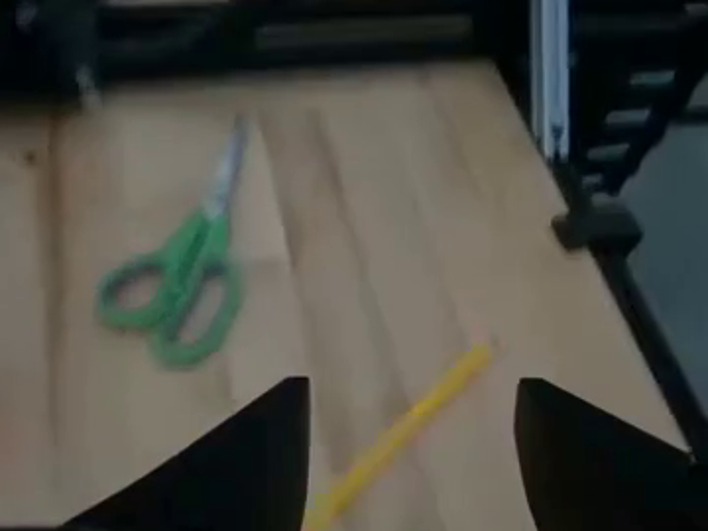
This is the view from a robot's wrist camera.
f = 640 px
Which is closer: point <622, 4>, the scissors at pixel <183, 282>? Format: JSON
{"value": "scissors at pixel <183, 282>"}

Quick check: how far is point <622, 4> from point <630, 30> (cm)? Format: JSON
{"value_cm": 3.2}

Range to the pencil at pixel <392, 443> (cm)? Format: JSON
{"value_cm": 32.7}

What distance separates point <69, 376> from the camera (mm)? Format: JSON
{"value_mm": 336}

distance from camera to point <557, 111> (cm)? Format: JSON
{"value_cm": 46.5}

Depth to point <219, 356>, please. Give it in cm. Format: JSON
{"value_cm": 35.2}

